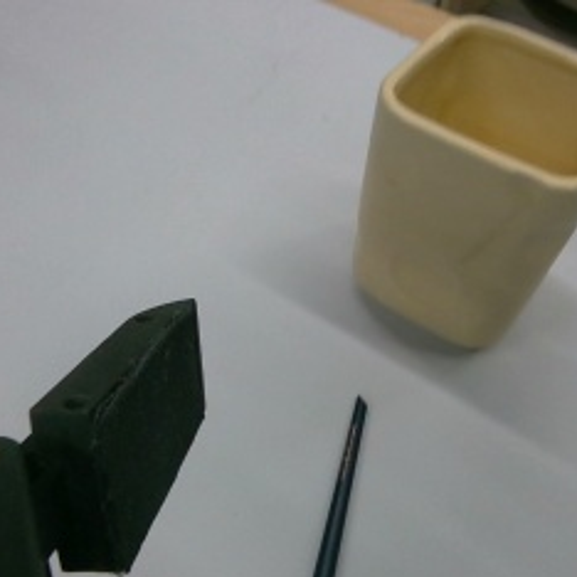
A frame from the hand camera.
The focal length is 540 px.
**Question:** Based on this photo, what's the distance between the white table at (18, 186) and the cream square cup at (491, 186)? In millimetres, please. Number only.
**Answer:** 252

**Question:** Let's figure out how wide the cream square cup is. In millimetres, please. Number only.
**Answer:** 77

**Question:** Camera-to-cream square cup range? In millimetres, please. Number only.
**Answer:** 171

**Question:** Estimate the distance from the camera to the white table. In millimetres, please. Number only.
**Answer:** 285

